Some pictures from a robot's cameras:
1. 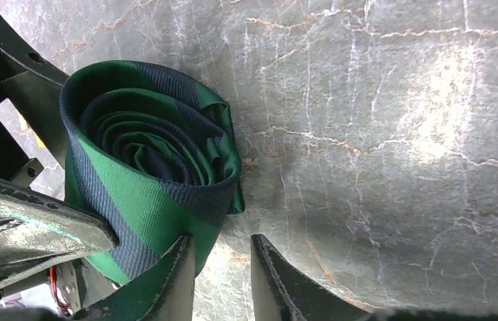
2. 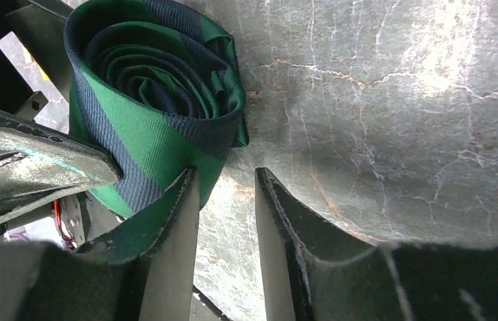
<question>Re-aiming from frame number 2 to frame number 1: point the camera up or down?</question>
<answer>up</answer>
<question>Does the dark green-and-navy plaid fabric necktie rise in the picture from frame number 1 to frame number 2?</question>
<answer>yes</answer>
